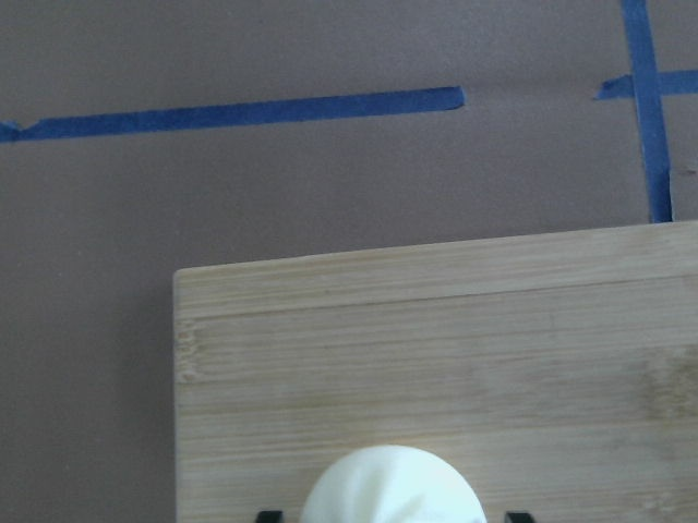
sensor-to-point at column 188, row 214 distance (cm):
21
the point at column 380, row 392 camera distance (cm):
17
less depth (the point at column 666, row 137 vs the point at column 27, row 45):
point at column 666, row 137
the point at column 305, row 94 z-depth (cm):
22
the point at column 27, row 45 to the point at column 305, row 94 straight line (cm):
13
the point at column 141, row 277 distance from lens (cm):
21
